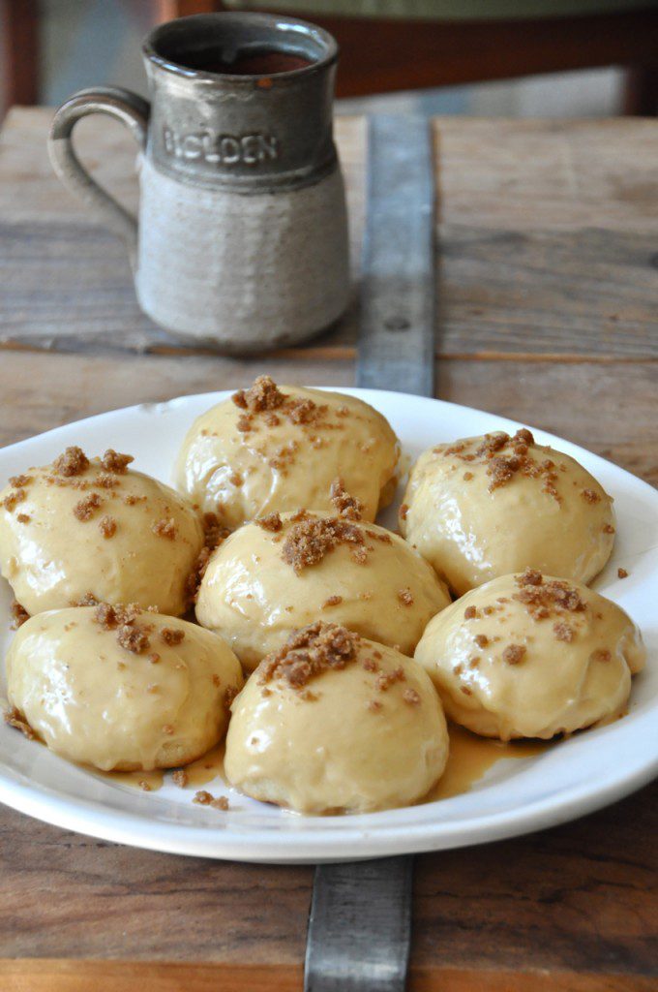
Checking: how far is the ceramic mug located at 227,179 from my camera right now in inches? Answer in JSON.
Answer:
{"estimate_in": 25.8}
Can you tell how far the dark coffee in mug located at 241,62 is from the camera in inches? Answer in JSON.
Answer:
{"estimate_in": 26.7}
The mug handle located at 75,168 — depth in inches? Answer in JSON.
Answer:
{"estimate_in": 27.1}
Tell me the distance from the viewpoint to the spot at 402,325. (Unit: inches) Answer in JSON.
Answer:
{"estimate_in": 28.0}
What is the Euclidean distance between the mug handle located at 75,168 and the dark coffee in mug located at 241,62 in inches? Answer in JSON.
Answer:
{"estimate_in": 3.0}
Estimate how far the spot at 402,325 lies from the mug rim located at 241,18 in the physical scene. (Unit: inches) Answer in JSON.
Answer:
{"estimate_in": 5.2}
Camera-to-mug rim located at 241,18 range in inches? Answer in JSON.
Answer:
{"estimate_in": 26.3}
